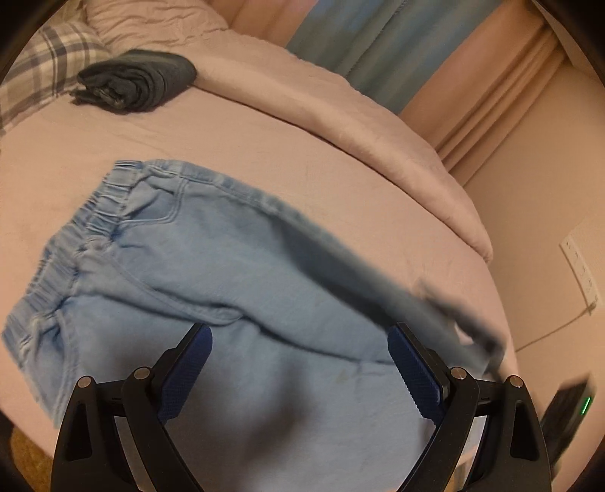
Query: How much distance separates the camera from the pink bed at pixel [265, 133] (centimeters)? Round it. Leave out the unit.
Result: 42
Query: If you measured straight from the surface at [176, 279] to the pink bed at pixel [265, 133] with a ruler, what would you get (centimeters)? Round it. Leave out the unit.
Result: 38
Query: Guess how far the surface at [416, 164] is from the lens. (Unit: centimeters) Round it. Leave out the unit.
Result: 59
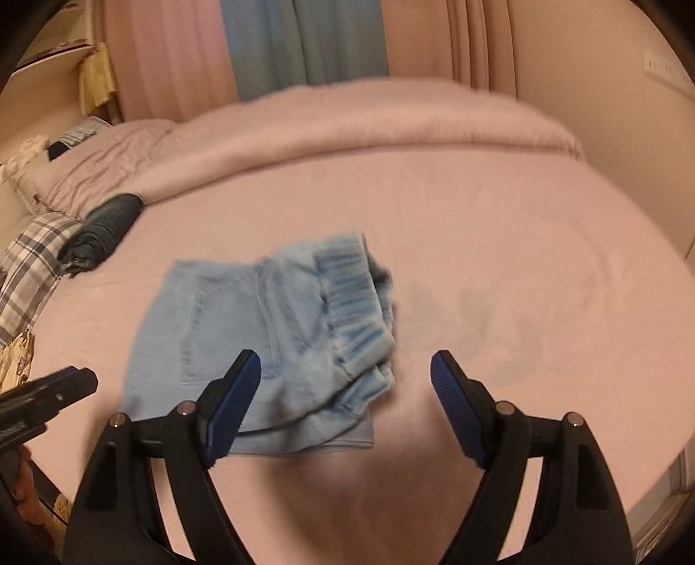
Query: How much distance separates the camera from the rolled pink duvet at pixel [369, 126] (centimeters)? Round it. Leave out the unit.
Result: 50
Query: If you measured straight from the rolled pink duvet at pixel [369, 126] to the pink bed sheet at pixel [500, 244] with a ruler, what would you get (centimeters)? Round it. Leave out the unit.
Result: 39
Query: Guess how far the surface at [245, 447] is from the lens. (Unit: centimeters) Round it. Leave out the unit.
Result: 15
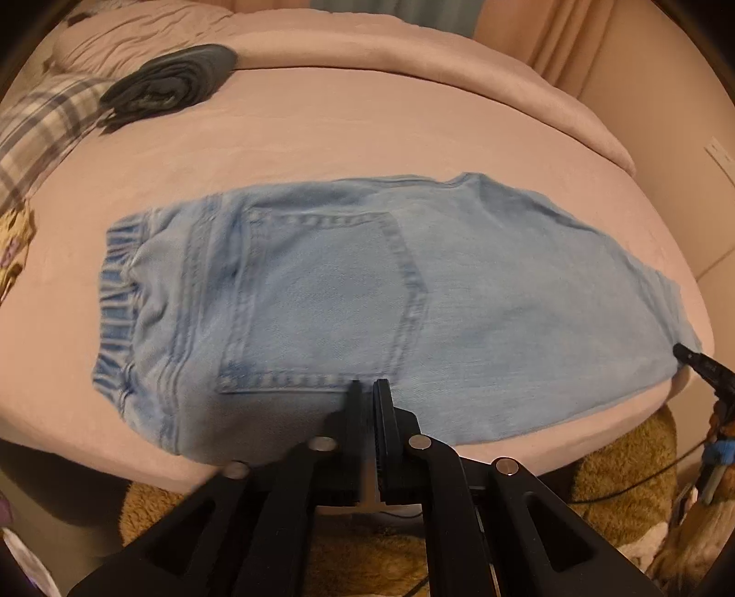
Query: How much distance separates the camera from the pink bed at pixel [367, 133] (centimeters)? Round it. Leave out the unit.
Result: 27
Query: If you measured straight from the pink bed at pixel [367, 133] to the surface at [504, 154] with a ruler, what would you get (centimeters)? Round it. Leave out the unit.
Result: 20
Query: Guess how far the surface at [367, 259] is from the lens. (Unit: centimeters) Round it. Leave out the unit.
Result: 14
